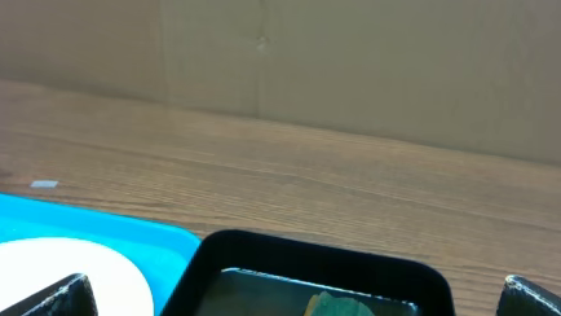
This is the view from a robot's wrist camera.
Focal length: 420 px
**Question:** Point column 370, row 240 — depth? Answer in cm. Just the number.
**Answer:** 40.5

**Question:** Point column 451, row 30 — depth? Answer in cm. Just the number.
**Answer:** 52.5

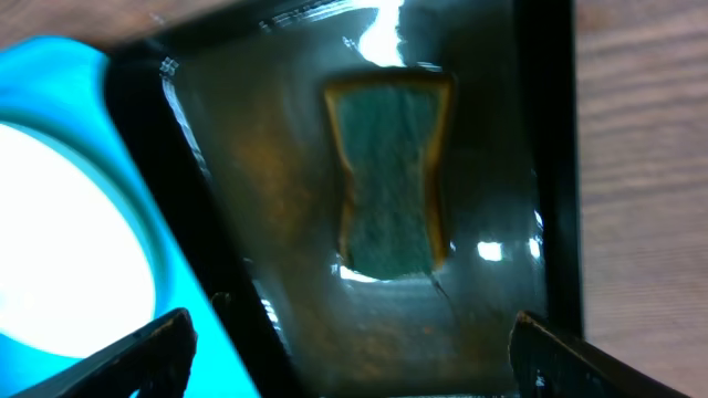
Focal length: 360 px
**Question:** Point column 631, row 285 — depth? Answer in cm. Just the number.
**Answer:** 19.5

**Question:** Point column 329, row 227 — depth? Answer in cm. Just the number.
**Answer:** 21.1

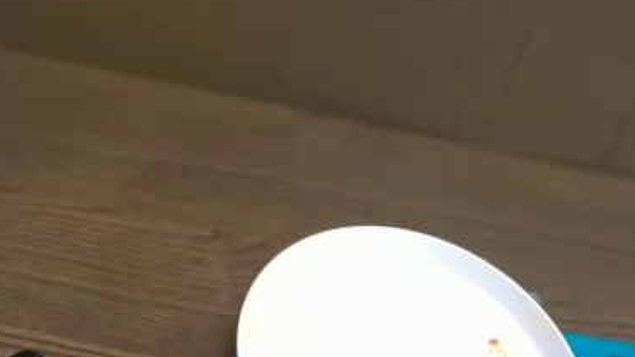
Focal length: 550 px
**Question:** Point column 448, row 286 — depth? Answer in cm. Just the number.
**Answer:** 34.8

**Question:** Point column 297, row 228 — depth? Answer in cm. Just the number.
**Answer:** 42.0

